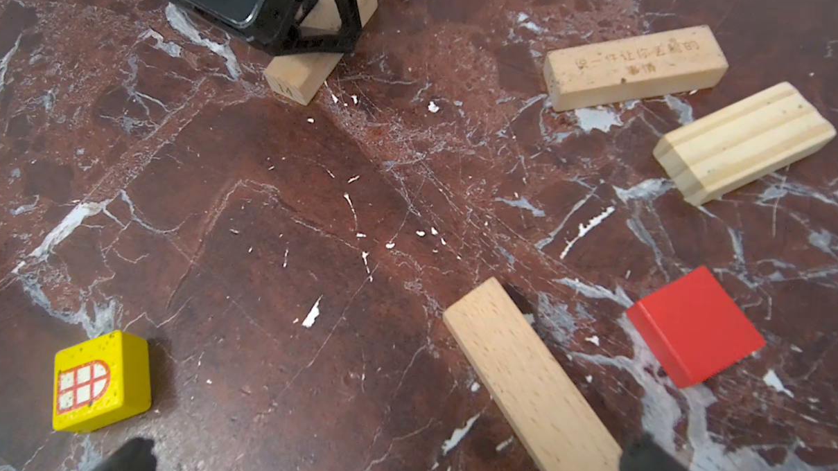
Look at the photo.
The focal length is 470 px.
Given the pale wedge-like block located at (666, 61) and the yellow cube located at (102, 376), the object closer to the gripper's fingertips is the yellow cube.
In the camera's frame, moving the yellow cube located at (102, 376) to where the red cube located at (699, 333) is takes 223mm to the right, 21mm up and 19mm back.
